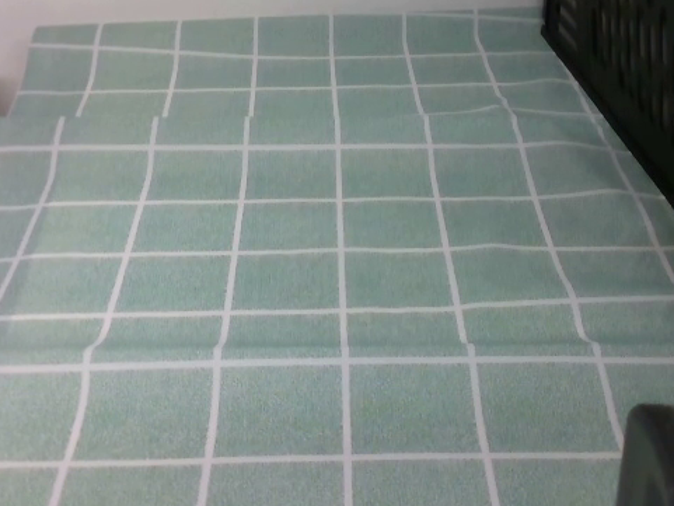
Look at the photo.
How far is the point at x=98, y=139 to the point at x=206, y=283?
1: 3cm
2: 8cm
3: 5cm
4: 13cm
4: 13cm

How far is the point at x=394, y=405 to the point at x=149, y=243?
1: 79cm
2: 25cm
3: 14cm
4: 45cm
3: 14cm

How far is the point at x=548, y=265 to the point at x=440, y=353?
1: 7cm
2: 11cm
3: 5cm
1: 7cm

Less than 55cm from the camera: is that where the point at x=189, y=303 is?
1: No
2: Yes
2: Yes

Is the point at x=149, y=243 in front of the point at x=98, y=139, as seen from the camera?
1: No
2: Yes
2: Yes

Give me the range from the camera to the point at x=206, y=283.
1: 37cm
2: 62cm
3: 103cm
1: 37cm

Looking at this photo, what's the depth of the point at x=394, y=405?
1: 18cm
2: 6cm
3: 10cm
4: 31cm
4: 31cm

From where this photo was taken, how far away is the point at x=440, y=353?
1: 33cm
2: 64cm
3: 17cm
1: 33cm

